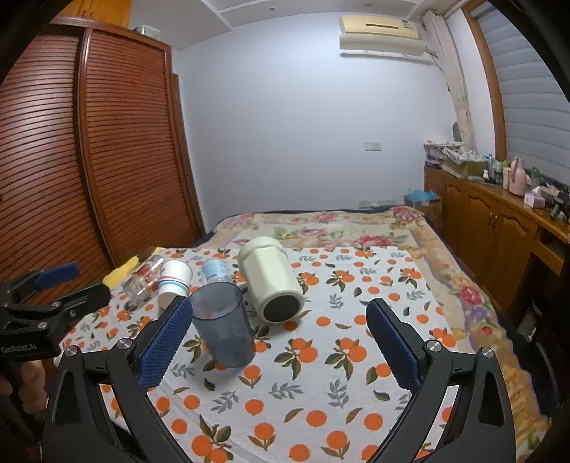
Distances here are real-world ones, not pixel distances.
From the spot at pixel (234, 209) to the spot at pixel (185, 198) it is 1.1 meters.
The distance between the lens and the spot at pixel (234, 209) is 2.5 meters.
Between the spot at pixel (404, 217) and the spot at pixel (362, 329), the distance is 1.2 meters.
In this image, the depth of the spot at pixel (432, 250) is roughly 0.9 meters.
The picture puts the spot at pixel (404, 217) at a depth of 1.2 meters.
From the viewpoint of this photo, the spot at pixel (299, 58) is 1.6 meters away.
